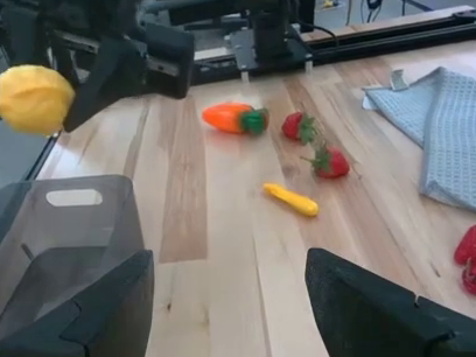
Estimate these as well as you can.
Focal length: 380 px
measured depth of the orange carrot	0.493 m
the orange carrot length	0.088 m
the orange carrot aperture needed	0.038 m
